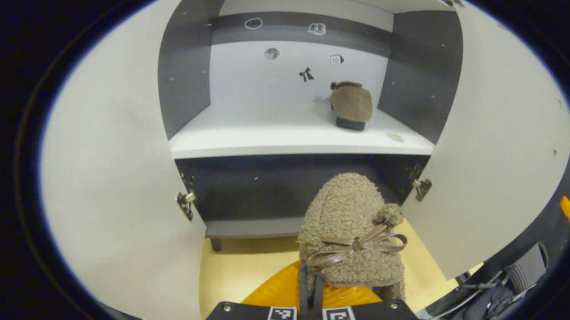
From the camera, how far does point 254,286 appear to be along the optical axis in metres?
0.363

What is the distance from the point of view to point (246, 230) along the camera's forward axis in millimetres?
389

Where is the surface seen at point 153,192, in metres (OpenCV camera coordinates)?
(-0.171, 0.042, 0.182)

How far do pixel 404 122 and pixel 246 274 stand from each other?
64.5cm

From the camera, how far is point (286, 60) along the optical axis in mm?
421

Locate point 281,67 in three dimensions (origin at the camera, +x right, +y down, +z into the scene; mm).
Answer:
(-18, -287, 431)

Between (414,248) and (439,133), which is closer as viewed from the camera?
(439,133)

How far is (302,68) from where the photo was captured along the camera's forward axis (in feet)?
1.436

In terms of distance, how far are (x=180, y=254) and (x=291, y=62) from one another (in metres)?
0.544

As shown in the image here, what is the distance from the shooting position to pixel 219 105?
470mm

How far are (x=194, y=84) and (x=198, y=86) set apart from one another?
0.028m

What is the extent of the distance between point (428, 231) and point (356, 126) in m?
0.347

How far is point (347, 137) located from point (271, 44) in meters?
0.351

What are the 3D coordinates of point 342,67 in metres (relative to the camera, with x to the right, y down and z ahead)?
(0.152, -0.309, 0.438)

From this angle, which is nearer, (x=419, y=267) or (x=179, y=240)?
(x=179, y=240)

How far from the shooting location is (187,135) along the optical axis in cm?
28.8

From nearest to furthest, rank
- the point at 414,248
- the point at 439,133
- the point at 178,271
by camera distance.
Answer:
the point at 178,271
the point at 439,133
the point at 414,248

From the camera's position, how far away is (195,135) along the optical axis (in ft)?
0.945

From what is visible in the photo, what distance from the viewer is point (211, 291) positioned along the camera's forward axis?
33.3cm

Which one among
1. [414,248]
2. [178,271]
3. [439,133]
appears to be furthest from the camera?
[414,248]

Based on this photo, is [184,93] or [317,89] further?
[317,89]

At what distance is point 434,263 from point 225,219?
0.677 meters

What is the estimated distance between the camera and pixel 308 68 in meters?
0.438
